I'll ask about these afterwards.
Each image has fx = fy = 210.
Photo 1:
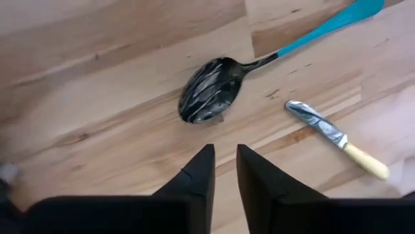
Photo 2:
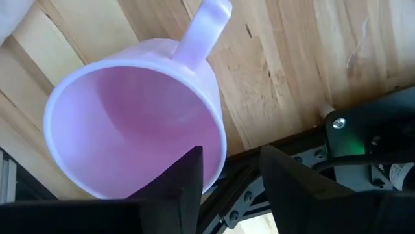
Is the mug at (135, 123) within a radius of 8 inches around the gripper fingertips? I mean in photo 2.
yes
